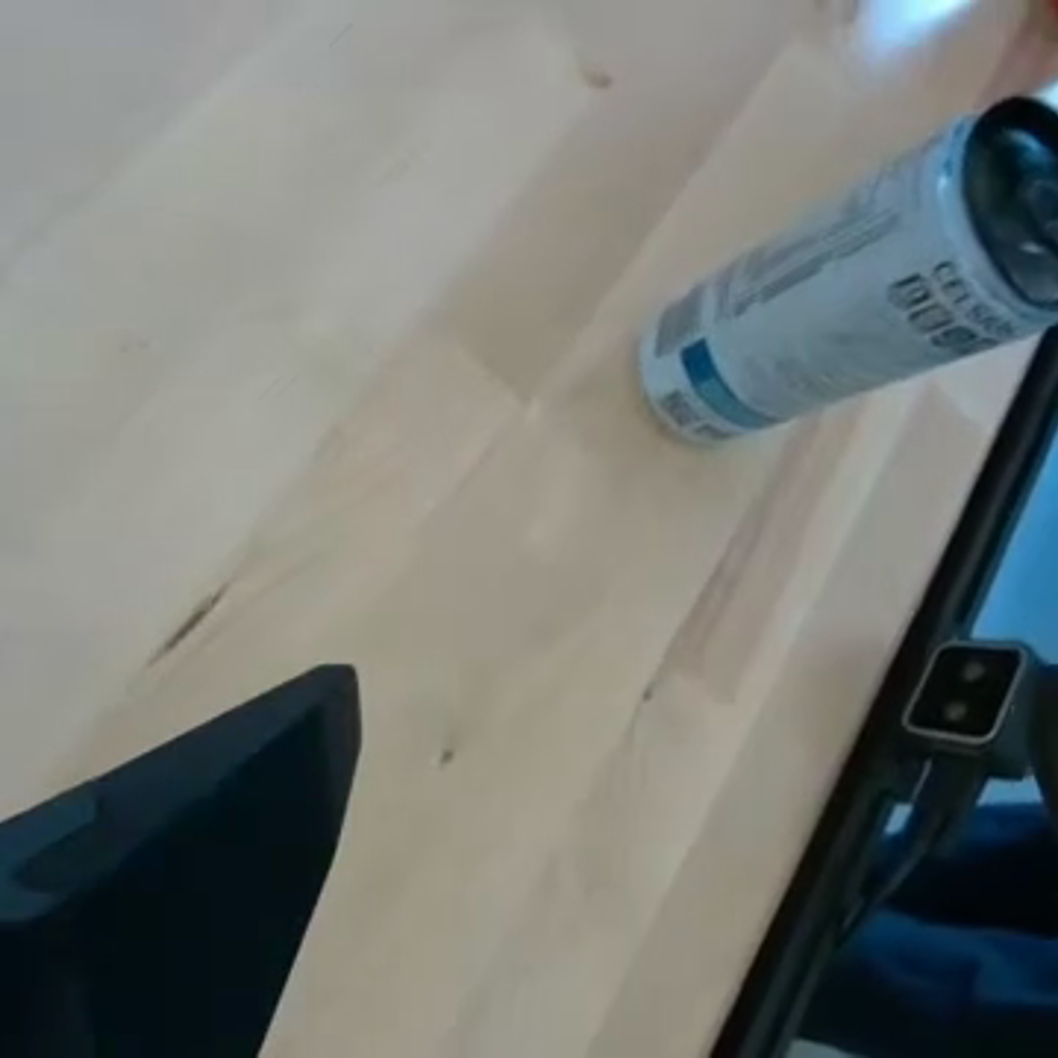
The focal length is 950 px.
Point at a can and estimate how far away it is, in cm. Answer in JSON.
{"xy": [950, 260], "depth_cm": 22.6}
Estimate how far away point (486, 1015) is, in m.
0.303
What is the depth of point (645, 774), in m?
0.339
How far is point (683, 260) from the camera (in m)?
0.372
